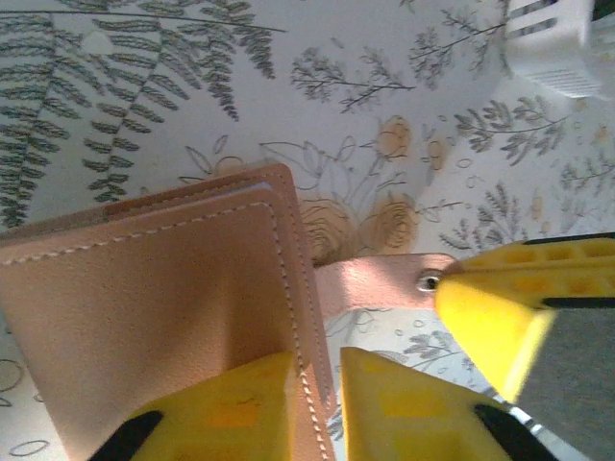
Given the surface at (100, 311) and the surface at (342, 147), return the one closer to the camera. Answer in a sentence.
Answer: Out of the surface at (100, 311) and the surface at (342, 147), closest to the camera is the surface at (100, 311).
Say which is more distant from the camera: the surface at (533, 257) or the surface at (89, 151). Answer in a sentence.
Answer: Out of the surface at (533, 257) and the surface at (89, 151), the one further from the camera is the surface at (533, 257).
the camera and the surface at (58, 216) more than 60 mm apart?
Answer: Yes
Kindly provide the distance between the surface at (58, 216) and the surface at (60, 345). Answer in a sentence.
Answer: The estimated distance from the surface at (60, 345) to the surface at (58, 216) is 33 mm.
